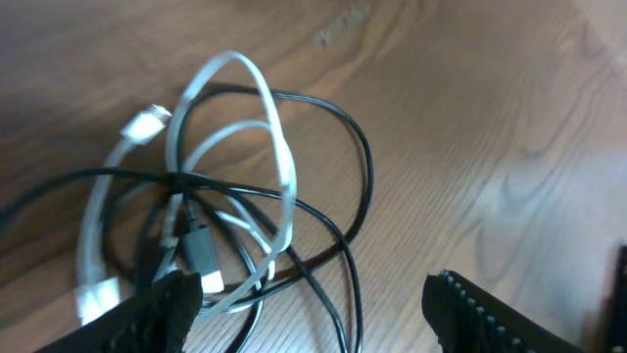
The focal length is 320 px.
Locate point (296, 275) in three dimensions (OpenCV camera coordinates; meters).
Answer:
(-0.013, 0.063, 0.206)

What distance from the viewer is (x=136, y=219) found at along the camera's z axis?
0.569 ft

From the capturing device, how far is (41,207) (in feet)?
0.512

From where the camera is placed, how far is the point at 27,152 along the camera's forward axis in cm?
15.9

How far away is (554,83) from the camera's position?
0.444 metres

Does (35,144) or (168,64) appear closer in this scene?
(35,144)

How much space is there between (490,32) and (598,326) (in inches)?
14.16

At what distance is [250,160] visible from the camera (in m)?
0.212

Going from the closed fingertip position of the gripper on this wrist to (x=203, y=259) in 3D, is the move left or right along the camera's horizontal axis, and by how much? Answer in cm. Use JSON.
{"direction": "left", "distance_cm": 6.0}

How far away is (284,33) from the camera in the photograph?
253mm

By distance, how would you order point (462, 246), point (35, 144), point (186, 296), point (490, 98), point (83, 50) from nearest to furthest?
point (186, 296), point (35, 144), point (83, 50), point (462, 246), point (490, 98)

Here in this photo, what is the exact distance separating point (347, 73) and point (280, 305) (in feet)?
0.625

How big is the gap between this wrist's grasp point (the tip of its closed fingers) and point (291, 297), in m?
0.115

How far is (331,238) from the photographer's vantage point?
22.4 centimetres

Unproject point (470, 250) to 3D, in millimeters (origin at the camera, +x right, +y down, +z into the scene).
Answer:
(139, 66, 284)

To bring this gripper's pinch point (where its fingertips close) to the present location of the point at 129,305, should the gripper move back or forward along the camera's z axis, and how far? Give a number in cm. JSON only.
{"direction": "back", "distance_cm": 2.5}

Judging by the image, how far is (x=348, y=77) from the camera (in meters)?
0.271

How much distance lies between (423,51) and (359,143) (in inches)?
5.76

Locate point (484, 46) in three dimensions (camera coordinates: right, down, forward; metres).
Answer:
(0.206, -0.159, 0.385)

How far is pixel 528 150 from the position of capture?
37.0 cm

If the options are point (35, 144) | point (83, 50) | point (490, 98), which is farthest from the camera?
point (490, 98)

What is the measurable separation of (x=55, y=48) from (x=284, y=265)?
0.182 metres

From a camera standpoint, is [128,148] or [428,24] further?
[428,24]

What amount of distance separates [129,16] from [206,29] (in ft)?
0.154

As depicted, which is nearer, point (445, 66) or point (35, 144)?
point (35, 144)

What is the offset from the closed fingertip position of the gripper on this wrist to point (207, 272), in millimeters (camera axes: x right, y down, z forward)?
(-59, 19, 79)
